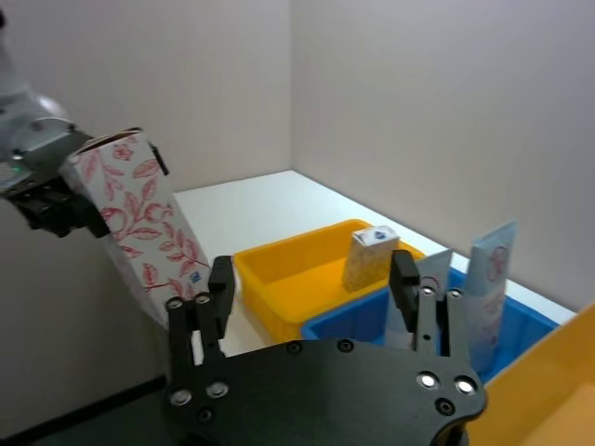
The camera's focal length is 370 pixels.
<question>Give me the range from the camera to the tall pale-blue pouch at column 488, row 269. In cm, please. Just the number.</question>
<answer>34.1</answer>
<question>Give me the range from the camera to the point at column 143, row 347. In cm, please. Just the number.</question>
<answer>109.4</answer>
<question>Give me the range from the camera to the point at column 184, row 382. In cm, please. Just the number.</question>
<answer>11.1</answer>
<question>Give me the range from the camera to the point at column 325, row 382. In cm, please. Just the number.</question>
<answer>10.8</answer>
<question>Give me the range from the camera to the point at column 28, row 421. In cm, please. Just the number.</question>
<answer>100.9</answer>
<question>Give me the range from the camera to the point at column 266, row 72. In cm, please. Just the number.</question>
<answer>95.6</answer>
